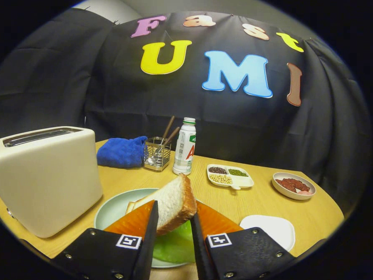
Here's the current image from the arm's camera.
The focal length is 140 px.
> Give the range difference of the spot at 88,61 relative to the pale green round plate at 112,209. Use millimeters.
466 millimetres
> Give the range difference of the spot at 102,131 relative to the spot at 227,82. Use millimeters.
173 millimetres
> Give the range difference of the spot at 111,84 relative to the spot at 278,93. Use millimeters.
165 millimetres
> Give the range difference of the spot at 245,79 relative to the spot at 74,170. Use millimeters.
429 millimetres
> I'd like to know the distance between the spot at 245,79 and the pale green round plate at 112,209. Use millimeters.
761 millimetres
> Give an estimate of the distance between the spot at 74,170 and the spot at 102,131. Use millimeters.
741 millimetres
> How far is it from the spot at 88,61 over to the spot at 111,84? Use millimeters.
393 millimetres
